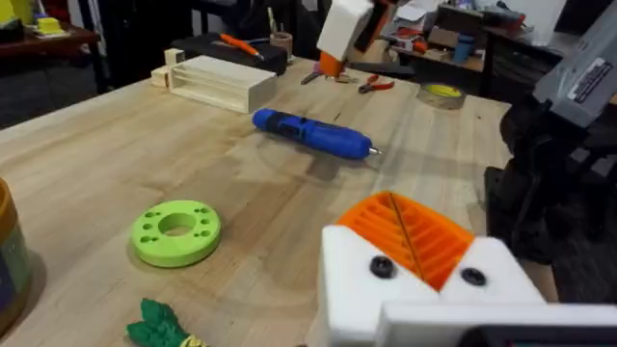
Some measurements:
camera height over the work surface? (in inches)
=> The lens's height over the work surface is 11.0 inches.
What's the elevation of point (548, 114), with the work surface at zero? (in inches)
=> Point (548, 114) is 6.1 inches above the work surface.
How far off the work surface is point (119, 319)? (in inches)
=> Relative to the work surface, the height of point (119, 319) is 0.0 inches.
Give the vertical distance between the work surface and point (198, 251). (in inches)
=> Point (198, 251) is 0.6 inches above the work surface.
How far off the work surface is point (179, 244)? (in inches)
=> Measured up from the work surface, point (179, 244) is at 0.8 inches.
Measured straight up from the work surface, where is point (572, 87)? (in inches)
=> Relative to the work surface, the height of point (572, 87) is 7.3 inches.
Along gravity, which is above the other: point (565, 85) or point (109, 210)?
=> The one that's higher is point (565, 85).
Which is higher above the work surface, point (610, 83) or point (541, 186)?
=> The one that's higher is point (610, 83).
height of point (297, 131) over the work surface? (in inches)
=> Point (297, 131) is 1.1 inches above the work surface.
